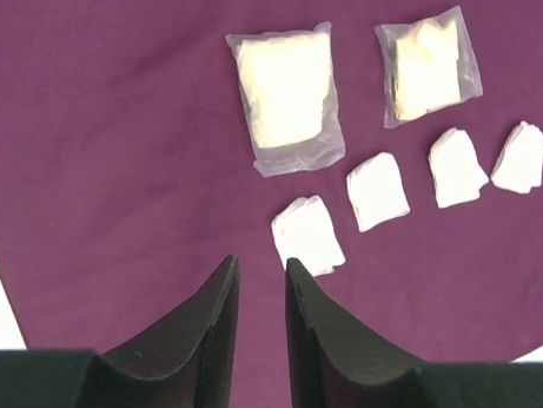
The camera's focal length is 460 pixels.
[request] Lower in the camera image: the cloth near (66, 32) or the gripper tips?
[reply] The gripper tips.
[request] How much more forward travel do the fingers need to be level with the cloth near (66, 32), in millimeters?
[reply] 235 millimetres.
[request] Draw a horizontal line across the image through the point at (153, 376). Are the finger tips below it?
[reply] No.
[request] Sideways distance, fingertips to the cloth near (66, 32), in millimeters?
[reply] 148 millimetres left.
